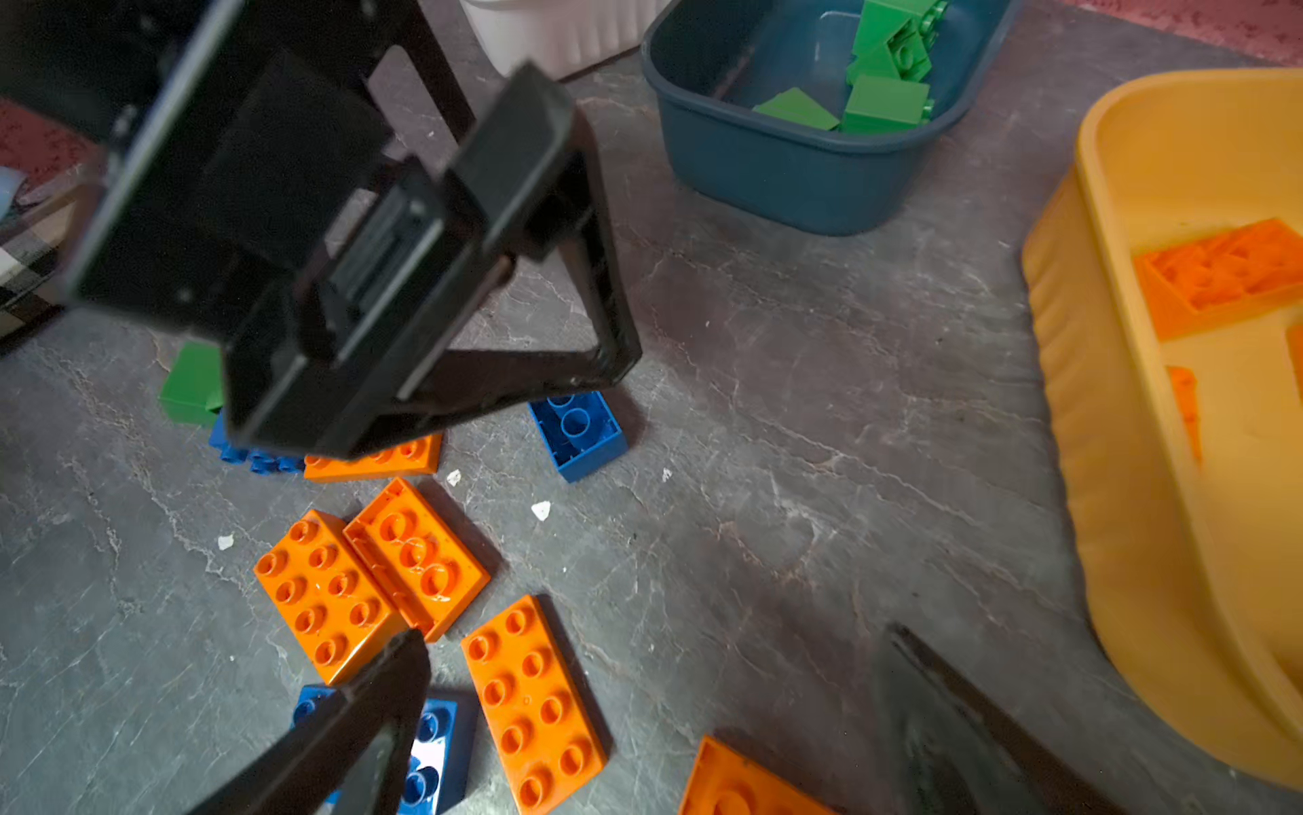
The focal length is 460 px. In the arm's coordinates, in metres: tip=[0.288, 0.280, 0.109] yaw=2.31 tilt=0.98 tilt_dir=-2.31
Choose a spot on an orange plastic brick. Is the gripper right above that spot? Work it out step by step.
Orange plastic brick: at (550, 748)
Going straight down, the gripper lands at: (673, 662)
Offset right in the image: about -0.044 m
Offset up in the image: about -0.025 m
Image right, in the arm's axes = (cos(yaw), sin(yaw)) = (cos(2.31), sin(2.31)) = (-0.674, 0.739)
Image up, in the arm's axes = (-sin(yaw), cos(yaw)) = (-0.739, -0.674)
Move = offset right * image right + offset up * image up = -0.044 * (-0.674, 0.739) + (-0.025) * (-0.739, -0.674) = (0.048, -0.016) m
Goal = tip + move = (0.288, 0.280) + (0.048, -0.016) = (0.336, 0.264) m
Length of the move = sqrt(0.048^2 + (-0.016)^2) = 0.051 m
Lined up (within 0.02 m)? 0.051 >= 0.02, so no
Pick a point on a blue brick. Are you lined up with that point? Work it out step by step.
Blue brick: at (581, 431)
Going straight down, the gripper lands at: (673, 662)
Offset right in the image: about -0.038 m
Offset up in the image: about 0.089 m
Image right, in the arm's axes = (cos(yaw), sin(yaw)) = (cos(2.31), sin(2.31)) = (-0.674, 0.739)
Image up, in the arm's axes = (-sin(yaw), cos(yaw)) = (-0.739, -0.674)
Move = offset right * image right + offset up * image up = -0.038 * (-0.674, 0.739) + 0.089 * (-0.739, -0.674) = (-0.040, -0.088) m
Goal = tip + move = (0.288, 0.280) + (-0.040, -0.088) = (0.248, 0.192) m
Length of the move = sqrt((-0.040)^2 + (-0.088)^2) = 0.097 m
Lined up (within 0.02 m)? 0.097 >= 0.02, so no
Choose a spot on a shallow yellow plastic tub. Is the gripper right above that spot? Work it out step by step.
Shallow yellow plastic tub: at (1174, 632)
Going straight down, the gripper lands at: (673, 662)
Offset right in the image: about 0.143 m
Offset up in the image: about 0.006 m
Image right, in the arm's axes = (cos(yaw), sin(yaw)) = (cos(2.31), sin(2.31)) = (-0.674, 0.739)
Image up, in the arm's axes = (-sin(yaw), cos(yaw)) = (-0.739, -0.674)
Move = offset right * image right + offset up * image up = 0.143 * (-0.674, 0.739) + 0.006 * (-0.739, -0.674) = (-0.101, 0.102) m
Goal = tip + move = (0.288, 0.280) + (-0.101, 0.102) = (0.187, 0.382) m
Length of the move = sqrt((-0.101)^2 + 0.102^2) = 0.144 m
Lined up (within 0.02 m)? 0.144 >= 0.02, so no
